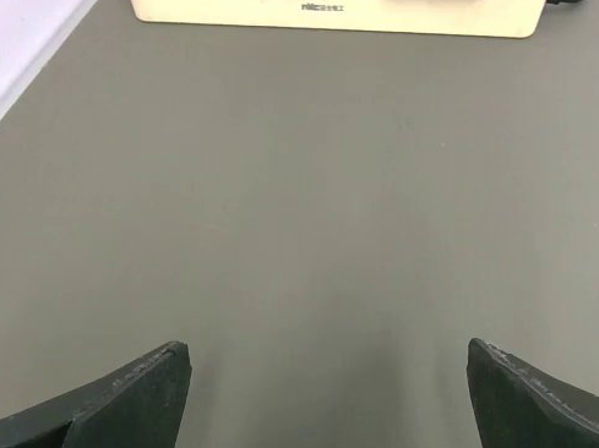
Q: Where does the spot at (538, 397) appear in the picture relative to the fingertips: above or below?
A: below
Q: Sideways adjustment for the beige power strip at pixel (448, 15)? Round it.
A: 0.07 meters to the right
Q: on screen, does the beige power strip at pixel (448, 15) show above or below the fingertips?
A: above
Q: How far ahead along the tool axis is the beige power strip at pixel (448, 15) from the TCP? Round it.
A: 0.23 meters
